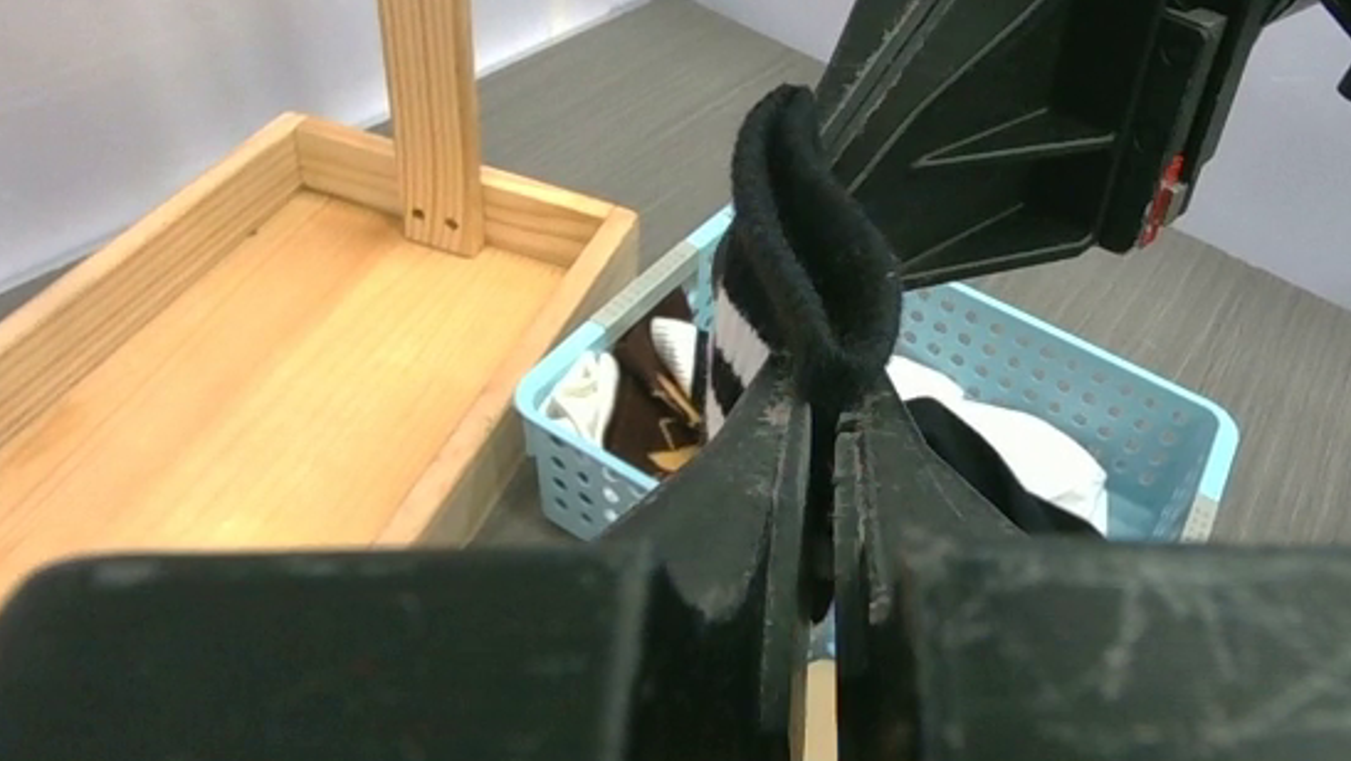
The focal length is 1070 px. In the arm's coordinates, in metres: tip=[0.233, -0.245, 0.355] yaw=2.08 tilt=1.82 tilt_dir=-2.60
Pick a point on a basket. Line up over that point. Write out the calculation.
Basket: pixel (1154, 428)
Going straight down, the gripper lands at: (818, 379)
Gap right in the picture ~ 0.207 m
Gap up in the picture ~ 0.285 m (measured in the arm's xy plane; from this camera angle, the point appears below the landing spot)
Picture right, in the arm's axes = (cos(yaw), sin(yaw)) = (cos(2.08), sin(2.08)) = (-0.487, 0.873)
Picture up, in the arm's axes = (-sin(yaw), cos(yaw)) = (-0.873, -0.487)
Move = gap right * picture right + gap up * picture up = 0.207 * (-0.487, 0.873) + 0.285 * (-0.873, -0.487) = (-0.350, 0.042) m
New position = tip + move = (0.233, -0.245) + (-0.350, 0.042) = (-0.117, -0.203) m
Distance to move = sqrt((-0.350)**2 + 0.042**2) = 0.353 m
Lined up before moving (within 0.02 m)? 0.353 >= 0.02, so no
